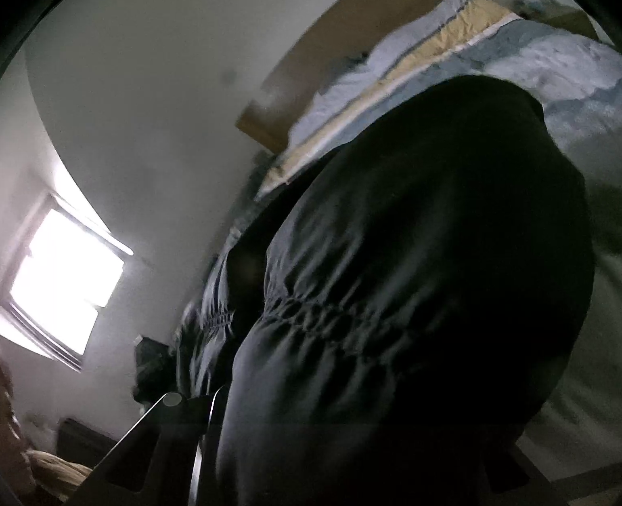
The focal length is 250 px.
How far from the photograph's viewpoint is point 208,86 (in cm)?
143.0

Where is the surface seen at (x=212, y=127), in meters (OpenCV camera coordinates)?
(-0.811, -1.038, 1.750)

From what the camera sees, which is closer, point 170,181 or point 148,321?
point 148,321

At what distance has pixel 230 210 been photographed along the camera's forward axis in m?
1.924

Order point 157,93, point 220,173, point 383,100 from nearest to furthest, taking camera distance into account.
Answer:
point 383,100
point 157,93
point 220,173

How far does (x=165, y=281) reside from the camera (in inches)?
60.03

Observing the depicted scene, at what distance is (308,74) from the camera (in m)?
1.237

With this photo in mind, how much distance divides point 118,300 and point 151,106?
53.68 inches

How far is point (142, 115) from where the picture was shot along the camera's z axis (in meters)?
1.266

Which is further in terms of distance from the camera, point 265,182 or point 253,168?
point 253,168

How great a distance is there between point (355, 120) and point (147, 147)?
1.504 m

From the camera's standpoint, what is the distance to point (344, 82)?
105.7 centimetres

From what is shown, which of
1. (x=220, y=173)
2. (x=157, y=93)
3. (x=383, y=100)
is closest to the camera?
(x=383, y=100)

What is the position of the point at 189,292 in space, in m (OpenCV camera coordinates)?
(-0.874, 0.269, 1.632)

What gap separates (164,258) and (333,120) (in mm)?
1398

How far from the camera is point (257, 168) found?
1.886 metres

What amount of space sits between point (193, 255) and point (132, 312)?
0.624 m

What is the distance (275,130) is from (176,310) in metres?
1.462

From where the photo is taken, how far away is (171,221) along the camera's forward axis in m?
1.611

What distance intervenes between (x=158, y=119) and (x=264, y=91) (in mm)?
805

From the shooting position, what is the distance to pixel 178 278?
5.213 ft

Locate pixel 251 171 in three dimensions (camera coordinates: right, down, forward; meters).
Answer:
(-0.517, -0.704, 2.041)

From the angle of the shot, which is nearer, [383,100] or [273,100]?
[383,100]
